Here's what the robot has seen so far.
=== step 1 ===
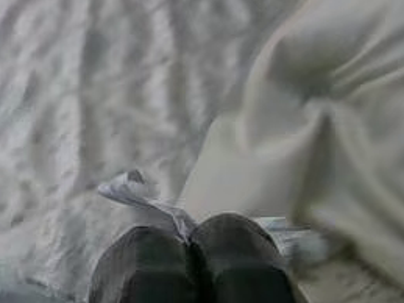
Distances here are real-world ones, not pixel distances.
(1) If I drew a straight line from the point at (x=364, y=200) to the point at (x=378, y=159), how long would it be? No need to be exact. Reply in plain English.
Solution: Looks like 2 centimetres.
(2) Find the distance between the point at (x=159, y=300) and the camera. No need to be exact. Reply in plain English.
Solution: The depth is 7 centimetres.
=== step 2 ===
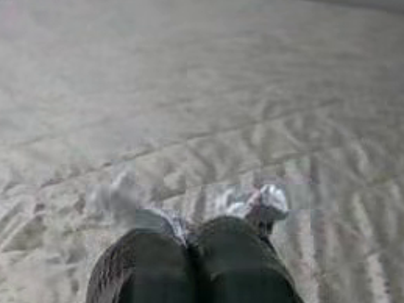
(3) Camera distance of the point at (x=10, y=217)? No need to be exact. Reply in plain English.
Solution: 70 centimetres from the camera.
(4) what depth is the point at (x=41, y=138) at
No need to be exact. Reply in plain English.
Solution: Close to 85 centimetres.
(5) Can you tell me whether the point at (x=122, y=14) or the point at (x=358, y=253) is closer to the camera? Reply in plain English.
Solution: The nearer one is the point at (x=358, y=253).
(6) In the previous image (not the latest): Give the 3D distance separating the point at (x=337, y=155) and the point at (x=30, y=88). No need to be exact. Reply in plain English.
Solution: Just about 25 centimetres.
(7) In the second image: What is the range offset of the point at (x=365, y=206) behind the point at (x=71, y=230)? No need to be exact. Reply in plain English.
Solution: 11 centimetres, approximately.
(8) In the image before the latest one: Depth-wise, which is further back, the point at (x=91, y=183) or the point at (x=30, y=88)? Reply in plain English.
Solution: The farther one is the point at (x=30, y=88).
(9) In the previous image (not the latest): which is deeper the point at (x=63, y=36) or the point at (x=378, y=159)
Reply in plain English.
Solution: The point at (x=63, y=36) is the more distant one.
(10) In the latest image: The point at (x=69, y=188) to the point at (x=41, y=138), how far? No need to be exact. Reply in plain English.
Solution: I get 12 centimetres.
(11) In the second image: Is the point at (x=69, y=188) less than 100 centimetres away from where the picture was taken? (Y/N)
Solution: Y.
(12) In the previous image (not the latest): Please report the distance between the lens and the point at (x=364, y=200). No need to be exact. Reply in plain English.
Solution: It's about 29 centimetres away.
